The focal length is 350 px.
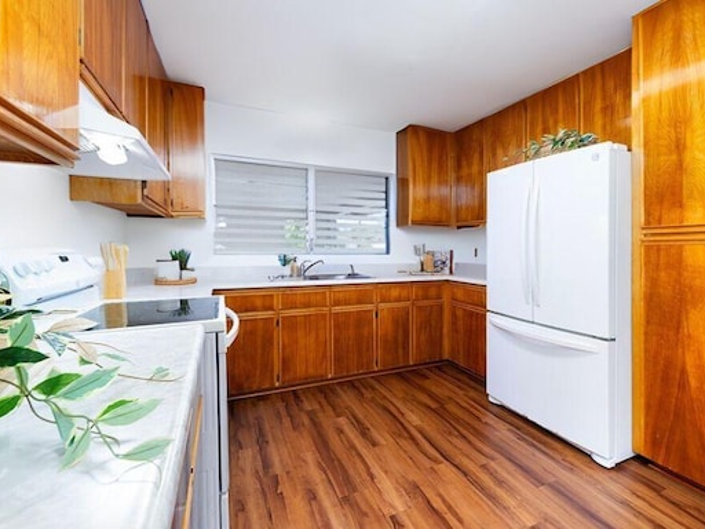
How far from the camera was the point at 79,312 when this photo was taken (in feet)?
3.92

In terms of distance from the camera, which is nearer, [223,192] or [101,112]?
[101,112]

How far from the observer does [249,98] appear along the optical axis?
2853mm

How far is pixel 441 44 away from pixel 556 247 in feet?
4.48

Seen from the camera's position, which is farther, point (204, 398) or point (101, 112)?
point (204, 398)

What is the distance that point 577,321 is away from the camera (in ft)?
6.02

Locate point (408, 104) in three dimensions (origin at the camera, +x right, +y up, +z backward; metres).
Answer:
(0.47, 1.34, -2.91)

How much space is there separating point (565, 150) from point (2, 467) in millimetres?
2477

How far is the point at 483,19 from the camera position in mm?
1837

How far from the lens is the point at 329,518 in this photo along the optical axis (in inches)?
56.2

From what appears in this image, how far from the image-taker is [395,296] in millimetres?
3055

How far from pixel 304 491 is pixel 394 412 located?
2.88 feet

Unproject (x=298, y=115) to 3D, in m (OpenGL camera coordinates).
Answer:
(-0.49, 1.36, -3.19)

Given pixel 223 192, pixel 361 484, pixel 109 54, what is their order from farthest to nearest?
1. pixel 223 192
2. pixel 361 484
3. pixel 109 54

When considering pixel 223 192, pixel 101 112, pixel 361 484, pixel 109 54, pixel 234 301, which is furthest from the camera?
pixel 223 192

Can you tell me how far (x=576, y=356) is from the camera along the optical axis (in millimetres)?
1845

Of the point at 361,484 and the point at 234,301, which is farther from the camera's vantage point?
the point at 234,301

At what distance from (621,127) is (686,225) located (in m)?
0.83

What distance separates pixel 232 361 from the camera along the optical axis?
100 inches

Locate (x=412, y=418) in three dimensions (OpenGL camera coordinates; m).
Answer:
(0.39, -0.99, -2.24)

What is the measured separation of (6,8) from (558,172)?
2.17 metres

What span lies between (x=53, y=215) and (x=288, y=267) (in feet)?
5.89

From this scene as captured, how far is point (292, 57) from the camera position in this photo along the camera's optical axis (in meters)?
2.23
